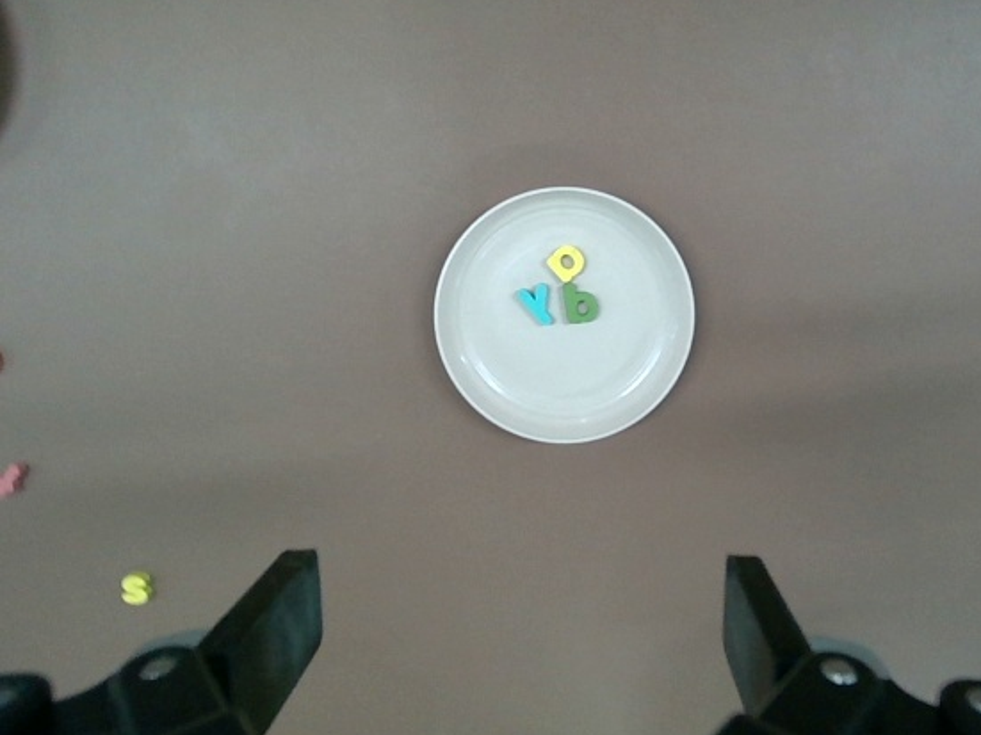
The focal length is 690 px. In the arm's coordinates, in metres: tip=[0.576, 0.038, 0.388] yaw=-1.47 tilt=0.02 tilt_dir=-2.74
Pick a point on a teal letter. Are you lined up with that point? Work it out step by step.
Teal letter: pixel (536, 303)
Spot straight below the gripper: (552, 328)
Gap right in the image ≈ -0.012 m
Gap up in the image ≈ 0.020 m
Image right, in the arm's axes = (cos(yaw), sin(yaw)) = (cos(-1.47), sin(-1.47)) = (0.101, -0.995)
Image up, in the arm's axes = (-sin(yaw), cos(yaw)) = (0.995, 0.101)
Move = gap right · image right + gap up · image up = -0.012 · (0.101, -0.995) + 0.020 · (0.995, 0.101) = (0.019, 0.014) m
New position = tip + move = (0.576, 0.038) + (0.019, 0.014) = (0.595, 0.052) m
Length of the move = √(0.019² + 0.014²) = 0.024 m
Lined up (within 0.02 m)? 0.024 ≥ 0.02, so no
